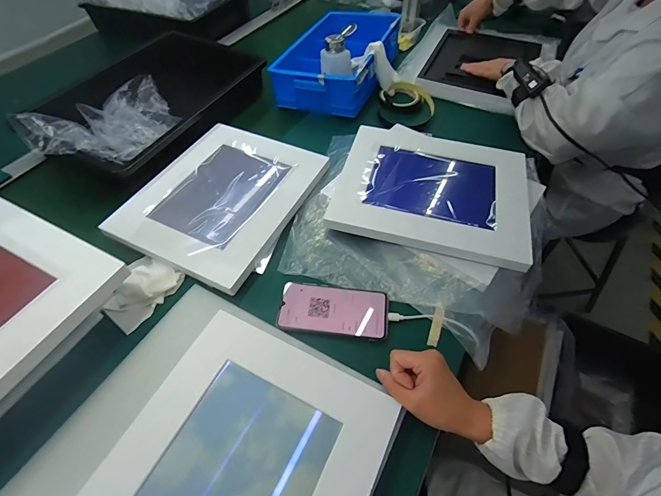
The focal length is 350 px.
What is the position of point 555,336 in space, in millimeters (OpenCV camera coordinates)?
(627, 246, 971)

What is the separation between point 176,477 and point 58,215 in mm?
566

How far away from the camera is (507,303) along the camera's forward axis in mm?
501

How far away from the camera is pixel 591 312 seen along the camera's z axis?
1.29m

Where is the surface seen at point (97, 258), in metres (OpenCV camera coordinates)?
(-0.265, 0.012, 0.398)

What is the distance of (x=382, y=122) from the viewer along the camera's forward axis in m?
0.73

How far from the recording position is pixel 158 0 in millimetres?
886

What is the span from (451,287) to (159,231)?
439 mm

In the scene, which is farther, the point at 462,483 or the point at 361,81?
the point at 361,81

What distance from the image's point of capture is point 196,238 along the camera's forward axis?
52.7 cm

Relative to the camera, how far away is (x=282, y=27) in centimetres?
108.2

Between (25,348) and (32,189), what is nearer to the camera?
(25,348)

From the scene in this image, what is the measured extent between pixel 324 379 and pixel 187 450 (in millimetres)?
161

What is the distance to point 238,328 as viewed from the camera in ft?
1.43

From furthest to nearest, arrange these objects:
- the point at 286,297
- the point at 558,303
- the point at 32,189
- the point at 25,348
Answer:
the point at 558,303 > the point at 32,189 > the point at 286,297 > the point at 25,348

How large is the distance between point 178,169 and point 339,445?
504mm

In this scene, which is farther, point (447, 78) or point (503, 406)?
point (447, 78)

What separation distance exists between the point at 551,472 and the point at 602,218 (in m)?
0.72

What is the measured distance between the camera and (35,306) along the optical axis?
36.8cm

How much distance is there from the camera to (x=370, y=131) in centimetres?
65.3

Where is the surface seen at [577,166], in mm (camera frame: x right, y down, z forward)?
(542, -179, 765)

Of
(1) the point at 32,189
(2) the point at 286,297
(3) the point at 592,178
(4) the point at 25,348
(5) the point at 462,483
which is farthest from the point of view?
(3) the point at 592,178

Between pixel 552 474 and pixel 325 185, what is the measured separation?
0.47 m
